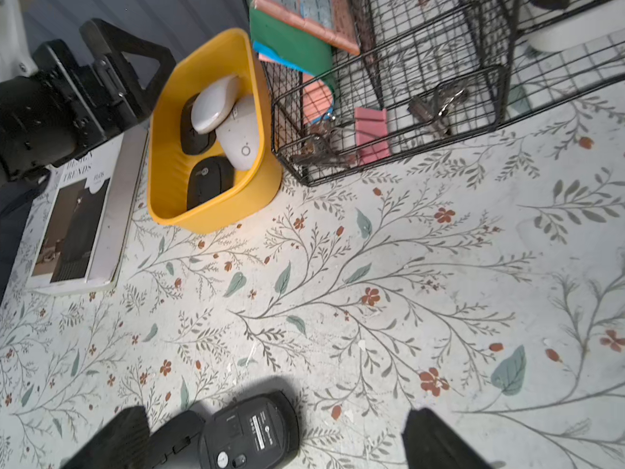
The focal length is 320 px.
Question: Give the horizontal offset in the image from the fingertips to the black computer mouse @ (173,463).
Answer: left by 9.9 centimetres

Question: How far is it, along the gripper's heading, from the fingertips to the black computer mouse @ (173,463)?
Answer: around 11.8 centimetres

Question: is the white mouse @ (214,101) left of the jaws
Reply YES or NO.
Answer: YES

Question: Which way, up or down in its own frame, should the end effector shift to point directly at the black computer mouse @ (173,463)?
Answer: down

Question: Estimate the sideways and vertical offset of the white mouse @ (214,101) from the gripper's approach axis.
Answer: left by 8.3 centimetres and up by 5.3 centimetres

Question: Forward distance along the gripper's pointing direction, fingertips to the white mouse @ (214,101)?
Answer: around 36.7 centimetres

